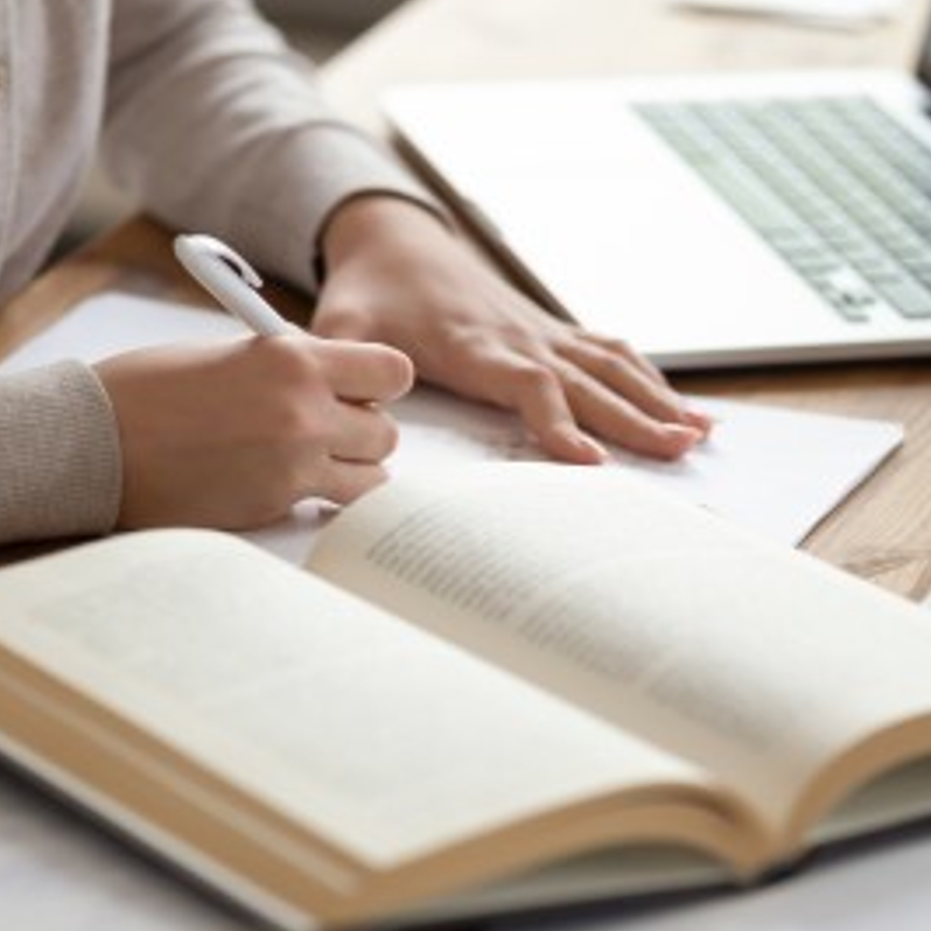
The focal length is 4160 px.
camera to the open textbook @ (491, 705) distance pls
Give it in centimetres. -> Depth: 100.9 centimetres.
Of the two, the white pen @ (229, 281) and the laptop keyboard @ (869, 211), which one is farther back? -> I think the laptop keyboard.
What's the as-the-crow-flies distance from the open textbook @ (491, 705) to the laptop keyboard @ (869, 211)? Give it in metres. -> They're about 0.463 metres apart.
